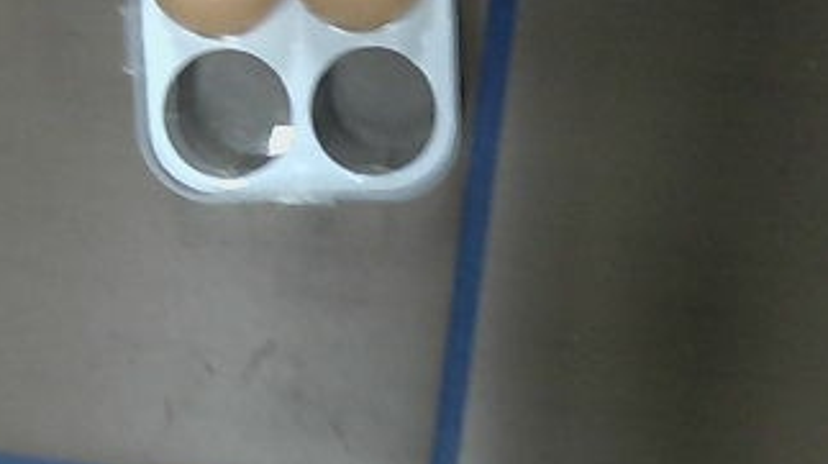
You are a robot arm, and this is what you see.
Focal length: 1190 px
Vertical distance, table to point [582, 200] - 0.0cm.
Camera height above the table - 40.4cm.
